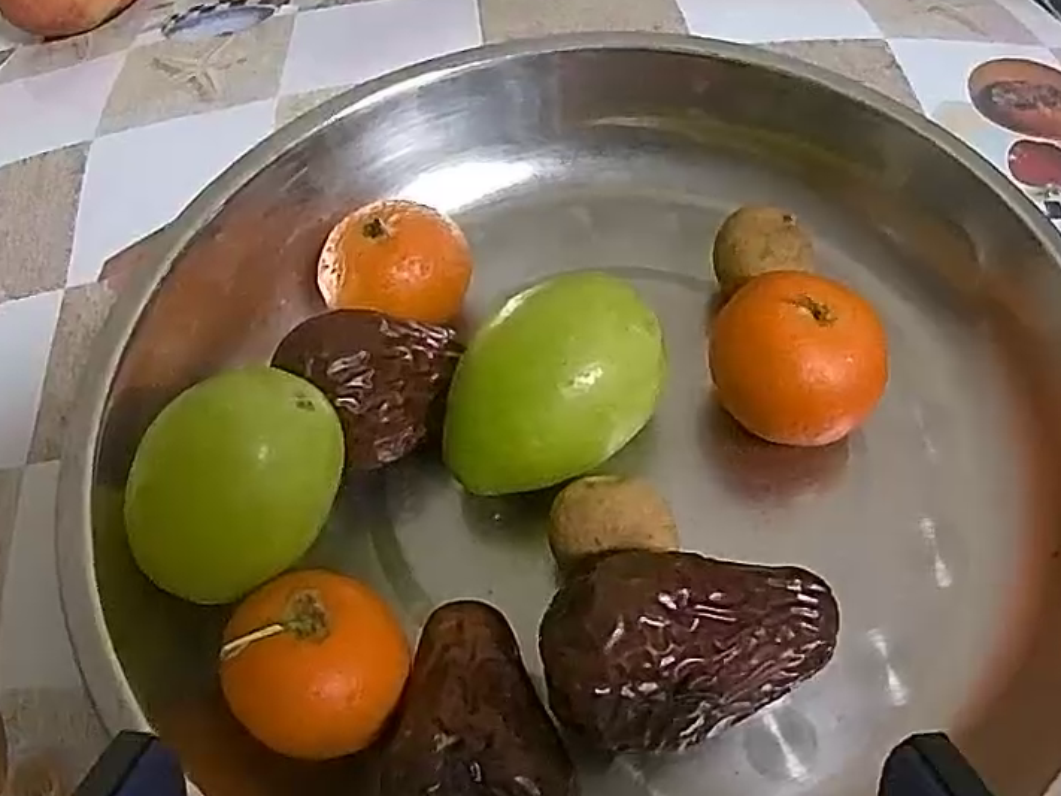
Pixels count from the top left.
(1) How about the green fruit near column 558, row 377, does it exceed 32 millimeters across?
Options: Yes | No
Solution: Yes
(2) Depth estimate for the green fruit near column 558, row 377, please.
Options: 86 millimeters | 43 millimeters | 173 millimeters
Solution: 173 millimeters
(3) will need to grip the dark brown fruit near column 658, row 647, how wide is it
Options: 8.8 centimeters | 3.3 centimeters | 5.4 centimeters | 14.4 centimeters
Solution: 3.3 centimeters
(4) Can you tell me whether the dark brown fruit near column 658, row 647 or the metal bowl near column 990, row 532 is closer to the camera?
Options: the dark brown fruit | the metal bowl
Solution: the dark brown fruit
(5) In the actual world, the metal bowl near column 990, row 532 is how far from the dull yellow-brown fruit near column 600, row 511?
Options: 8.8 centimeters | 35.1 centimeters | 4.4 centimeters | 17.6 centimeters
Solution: 8.8 centimeters
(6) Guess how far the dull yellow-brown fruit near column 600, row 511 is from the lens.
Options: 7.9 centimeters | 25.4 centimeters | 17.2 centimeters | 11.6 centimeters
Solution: 17.2 centimeters
